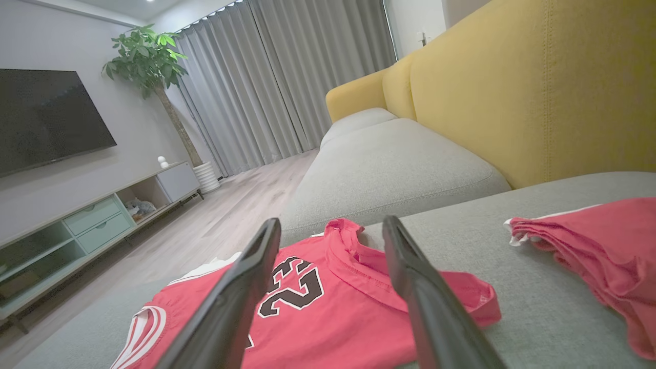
Point (332, 196) lies at roughly 64 centimetres from the camera.
In camera coordinates, the red cloth near (600, 251) has a depth of 17 centimetres.
Going straight from the garment near (318, 302) to point (163, 155) covers 337 centimetres.
